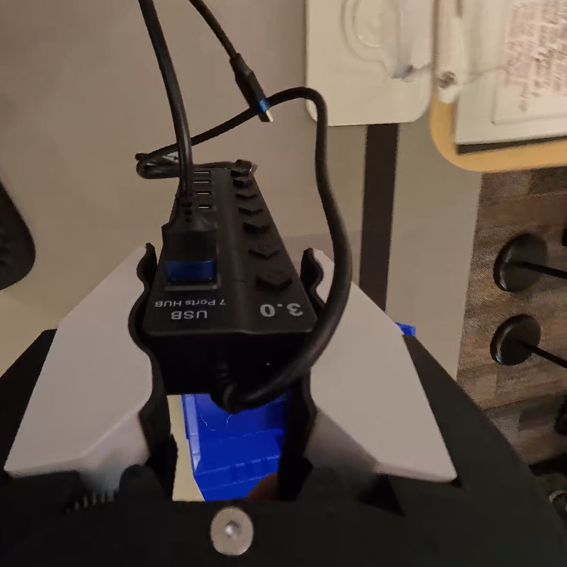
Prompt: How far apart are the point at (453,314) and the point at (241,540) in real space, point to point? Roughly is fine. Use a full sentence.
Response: The 3D distance between the point at (453,314) and the point at (241,540) comes to 64 centimetres.

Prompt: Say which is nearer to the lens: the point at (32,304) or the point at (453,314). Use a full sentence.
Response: Between the point at (32,304) and the point at (453,314), the one more in the foreground is the point at (32,304).

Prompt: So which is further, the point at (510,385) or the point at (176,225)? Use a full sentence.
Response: For the point at (510,385) versus the point at (176,225), the deeper object is the point at (510,385).

